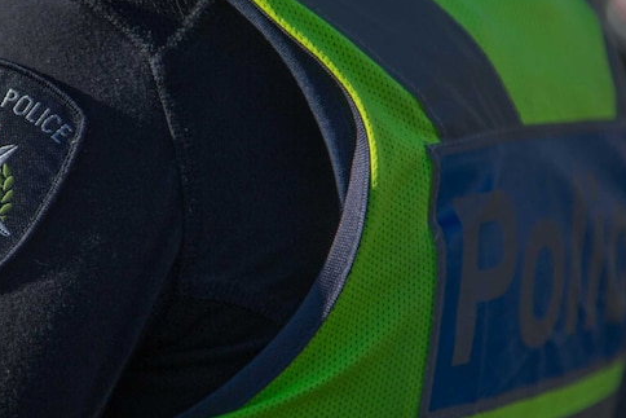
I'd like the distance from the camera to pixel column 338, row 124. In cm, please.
84.9 cm

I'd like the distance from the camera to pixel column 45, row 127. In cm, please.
82.3 cm

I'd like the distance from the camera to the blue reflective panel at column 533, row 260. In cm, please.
92.5 cm

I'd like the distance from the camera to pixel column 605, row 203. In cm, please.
99.0 cm

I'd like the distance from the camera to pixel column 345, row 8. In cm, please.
86.8 cm

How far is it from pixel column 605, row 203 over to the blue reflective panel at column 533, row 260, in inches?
3.3 in

